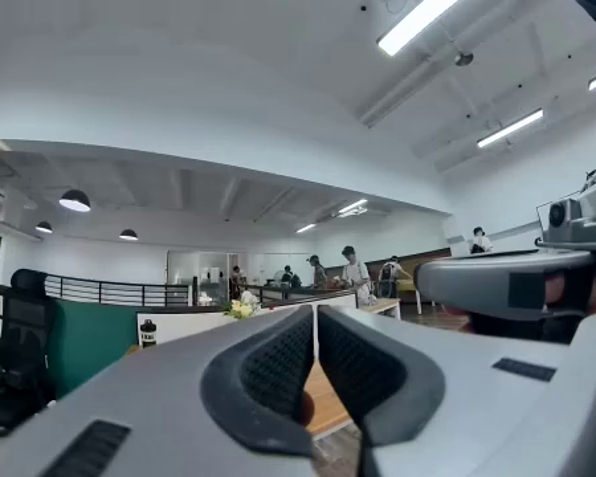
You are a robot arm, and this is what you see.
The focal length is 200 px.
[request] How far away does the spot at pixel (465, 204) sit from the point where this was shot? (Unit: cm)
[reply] About 342.8 centimeters.
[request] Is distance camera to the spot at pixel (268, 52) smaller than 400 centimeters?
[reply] yes
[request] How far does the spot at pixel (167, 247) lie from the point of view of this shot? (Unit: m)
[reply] The depth is 5.404 meters.
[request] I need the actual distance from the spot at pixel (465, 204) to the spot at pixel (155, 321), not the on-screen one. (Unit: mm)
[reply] ~5196 millimeters
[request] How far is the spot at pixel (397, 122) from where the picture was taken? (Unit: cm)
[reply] Roughly 265.9 centimeters from the viewpoint.
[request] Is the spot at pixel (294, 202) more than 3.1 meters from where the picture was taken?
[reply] yes
